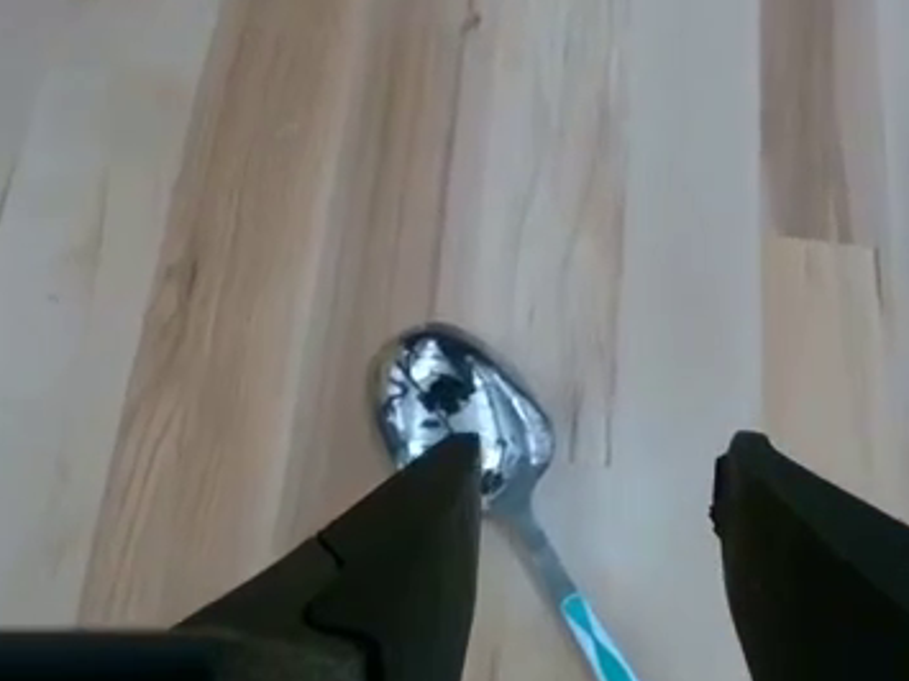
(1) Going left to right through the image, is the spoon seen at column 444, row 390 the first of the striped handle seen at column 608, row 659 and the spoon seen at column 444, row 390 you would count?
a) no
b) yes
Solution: b) yes
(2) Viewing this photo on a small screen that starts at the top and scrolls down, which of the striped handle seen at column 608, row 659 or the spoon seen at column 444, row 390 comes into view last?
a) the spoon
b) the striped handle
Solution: b) the striped handle
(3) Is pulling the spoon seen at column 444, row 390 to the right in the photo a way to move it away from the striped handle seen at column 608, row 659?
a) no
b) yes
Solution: a) no
